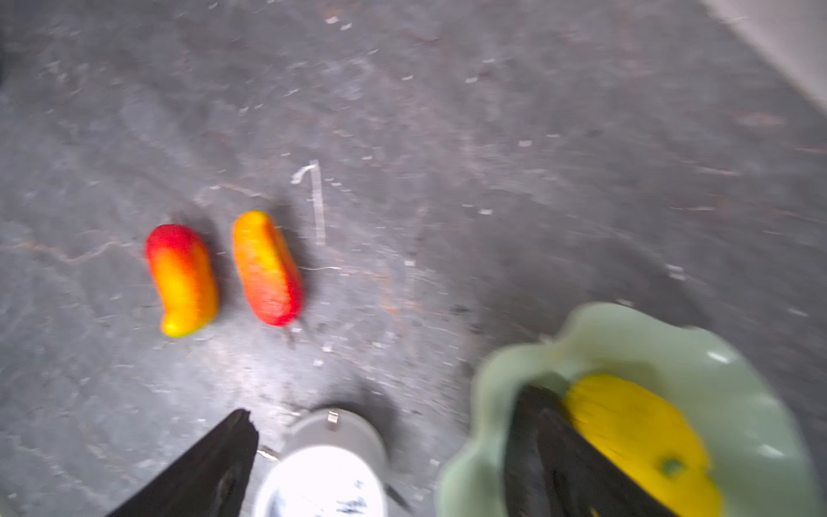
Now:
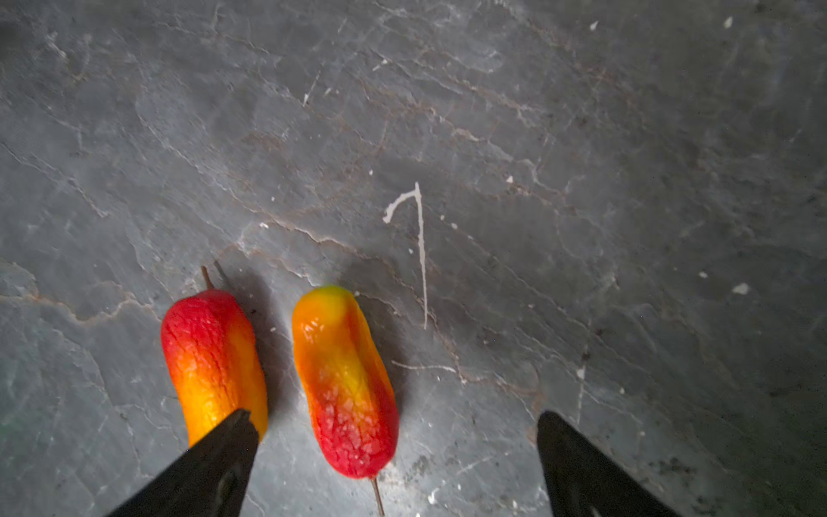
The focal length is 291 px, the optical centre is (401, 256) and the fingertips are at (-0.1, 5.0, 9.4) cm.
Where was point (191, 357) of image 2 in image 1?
[167, 255]
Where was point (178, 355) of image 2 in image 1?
[158, 255]
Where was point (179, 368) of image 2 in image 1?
[158, 263]
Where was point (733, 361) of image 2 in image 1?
[484, 249]
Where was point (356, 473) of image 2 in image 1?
[275, 320]
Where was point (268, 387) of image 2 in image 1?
[217, 291]
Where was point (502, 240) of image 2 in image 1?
[364, 191]
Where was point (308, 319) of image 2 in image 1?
[242, 228]
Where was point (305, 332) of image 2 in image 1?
[240, 237]
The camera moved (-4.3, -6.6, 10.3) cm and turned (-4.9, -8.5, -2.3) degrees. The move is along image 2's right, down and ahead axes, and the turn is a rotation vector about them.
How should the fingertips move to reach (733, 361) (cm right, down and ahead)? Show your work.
In image 1: (484, 249)
Lens distortion: small
Corrected for the turn = (484, 249) rotated by (4.9, 8.5, 2.3) degrees = (534, 227)
Shift in x = 534 - 733 = -199 px
Pixels from centre = 534 - 401 = 133 px
Depth = (focal length * move right - pixels from centre * move ahead) / shift = (291 * (-4.3) - 133 * 10.3) / (-199) = (-1251.3 - 1369.9) / (-199) = -2621.2 / (-199) = 13.2 cm
Right of the camera ≈ 15.2 cm
Down from the camera ≈ 4.4 cm
From the fingertips = (right, down, depth) - fingertips = (15.2, 4.4, 13.2) - (-0.1, 5.0, 9.4) = (15.3, -0.6, 3.8) cm
Would closing now pinch that exact spot? no
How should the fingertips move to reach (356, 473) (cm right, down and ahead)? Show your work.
In image 1: (275, 320)
Lens distortion: small
Corrected for the turn = (275, 320) rotated by (4.9, 8.5, 2.3) degrees = (323, 288)
Shift in y = 288 - 473 = -185 px
Pixels from centre = 288 - 256 = 32 px
Depth = (focal length * move down - pixels from centre * move ahead) / shift = (291 * (-6.6) - 32 * 10.3) / (-185) = (-1920.6 - 329.6) / (-185) = -2250.2 / (-185) = 12.2 cm
Right of the camera ≈ -1.9 cm
Down from the camera ≈ 8.5 cm
From the fingertips = (right, down, depth) - fingertips = (-1.9, 8.5, 12.2) - (-0.1, 5.0, 9.4) = (-1.8, 3.5, 2.8) cm
Would closing now pinch that exact spot? no
